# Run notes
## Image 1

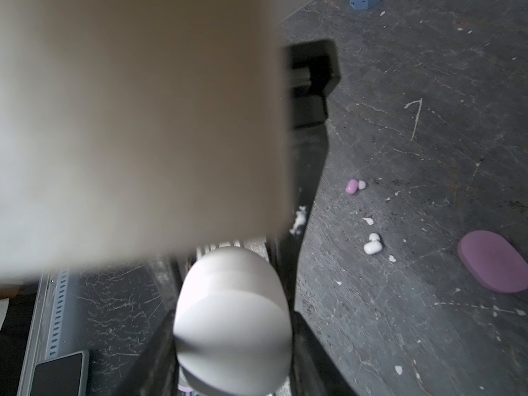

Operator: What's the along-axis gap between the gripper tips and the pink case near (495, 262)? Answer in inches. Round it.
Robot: 5 inches
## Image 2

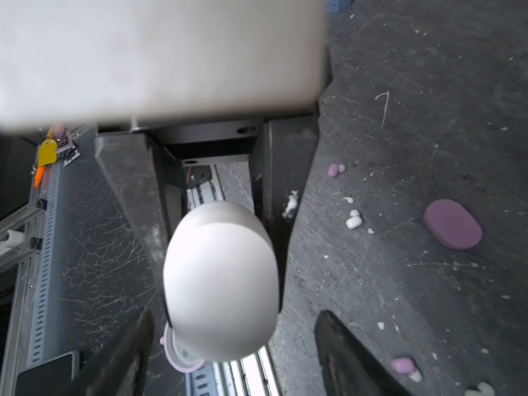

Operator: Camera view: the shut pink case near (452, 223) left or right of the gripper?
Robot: Right
